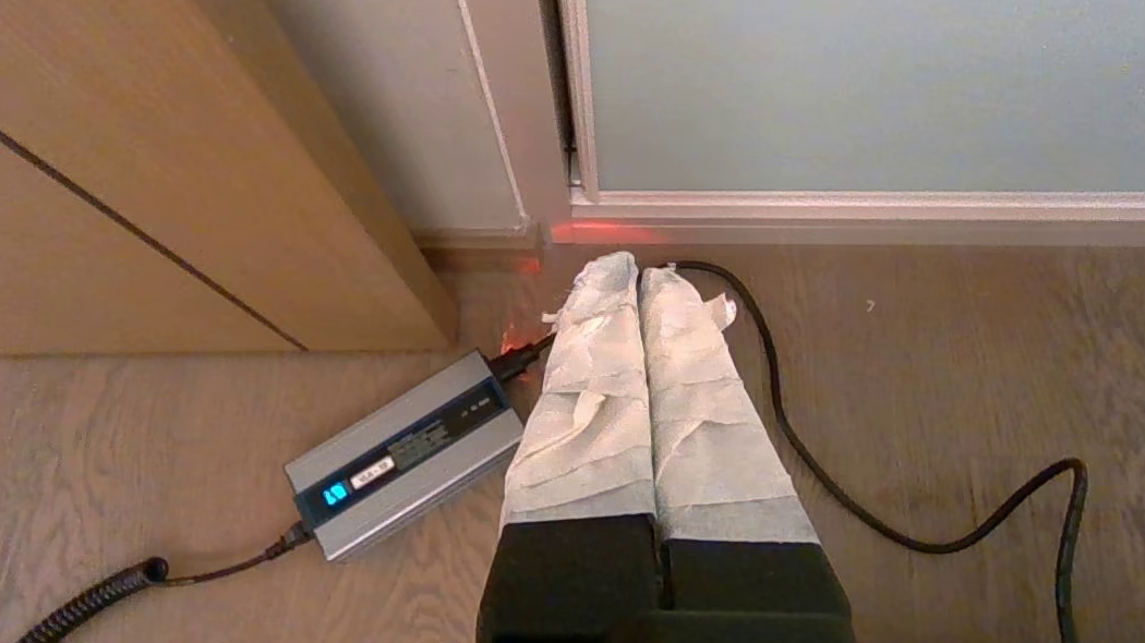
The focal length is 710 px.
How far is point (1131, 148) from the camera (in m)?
0.632
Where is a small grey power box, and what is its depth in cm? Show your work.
Location: (374, 477)
Endpoints: (303, 520), (506, 397)
Span in pixels = √((506 - 303)² + (520 - 397)²) = 237 px
Physical span ≈ 22.0 cm
Distance from the camera = focal length · physical span / span in pixels = 710 · 22.0 / 237 = 65.9 cm
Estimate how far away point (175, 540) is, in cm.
71.7
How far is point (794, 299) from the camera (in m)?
0.756
